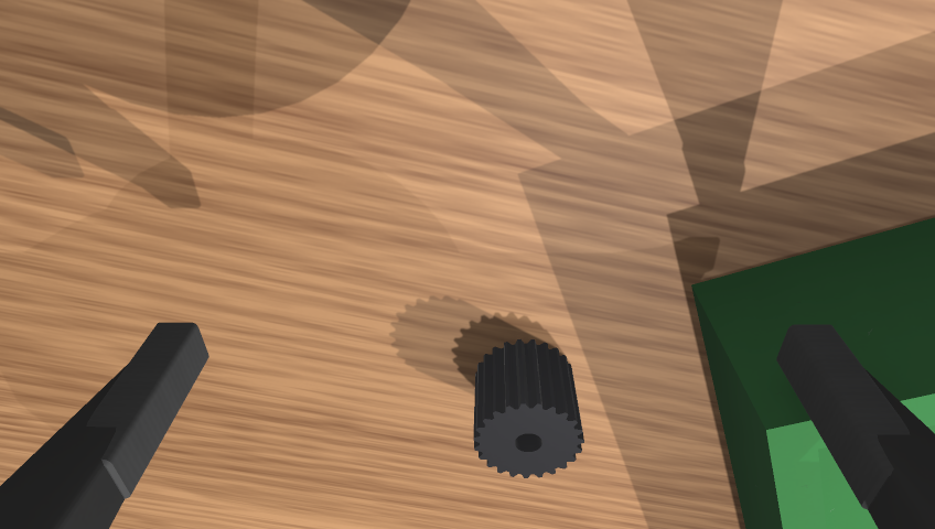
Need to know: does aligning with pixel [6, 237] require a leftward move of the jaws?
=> yes
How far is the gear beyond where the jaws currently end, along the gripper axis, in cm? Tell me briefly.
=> It's 1.0 centimeters.
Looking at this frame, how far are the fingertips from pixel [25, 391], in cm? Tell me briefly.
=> Estimated at 13.6 centimeters.
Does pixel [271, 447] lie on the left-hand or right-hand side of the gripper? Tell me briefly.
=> Pretty sure it's left.
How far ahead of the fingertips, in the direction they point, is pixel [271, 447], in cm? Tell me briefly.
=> 2.9 centimeters in the pointing direction.
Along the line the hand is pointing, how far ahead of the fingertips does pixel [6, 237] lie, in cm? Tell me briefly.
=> Approximately 3.2 centimeters.
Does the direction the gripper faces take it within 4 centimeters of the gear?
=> yes
